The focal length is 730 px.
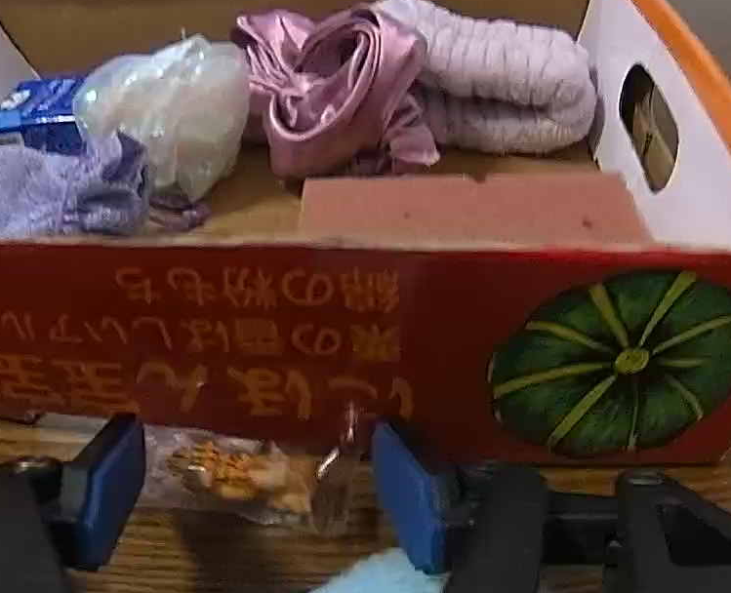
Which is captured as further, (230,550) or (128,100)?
(128,100)

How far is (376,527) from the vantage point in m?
0.166

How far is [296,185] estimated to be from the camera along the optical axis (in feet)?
0.893

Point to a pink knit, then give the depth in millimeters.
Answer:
[504,84], 262 millimeters

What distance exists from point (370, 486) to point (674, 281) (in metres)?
0.087

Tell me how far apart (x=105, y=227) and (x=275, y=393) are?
0.289 ft

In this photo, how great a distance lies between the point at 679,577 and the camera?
0.066 meters

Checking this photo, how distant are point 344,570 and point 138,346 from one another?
0.069 m

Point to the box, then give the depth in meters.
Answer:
(162,328), 0.154 meters

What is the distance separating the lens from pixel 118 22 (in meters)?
0.334

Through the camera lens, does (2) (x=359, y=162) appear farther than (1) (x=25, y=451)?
Yes

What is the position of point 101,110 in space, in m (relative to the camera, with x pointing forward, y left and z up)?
(0.242, 0.093, 0.067)

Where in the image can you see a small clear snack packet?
(240,479)

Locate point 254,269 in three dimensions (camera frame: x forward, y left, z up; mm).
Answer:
(139, 21, 5)

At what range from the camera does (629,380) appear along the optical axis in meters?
0.151

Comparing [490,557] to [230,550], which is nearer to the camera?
[490,557]

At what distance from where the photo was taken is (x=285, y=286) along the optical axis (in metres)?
0.141

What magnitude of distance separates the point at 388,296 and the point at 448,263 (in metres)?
0.014

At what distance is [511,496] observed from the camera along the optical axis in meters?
0.089

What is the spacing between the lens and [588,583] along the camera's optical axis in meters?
0.140
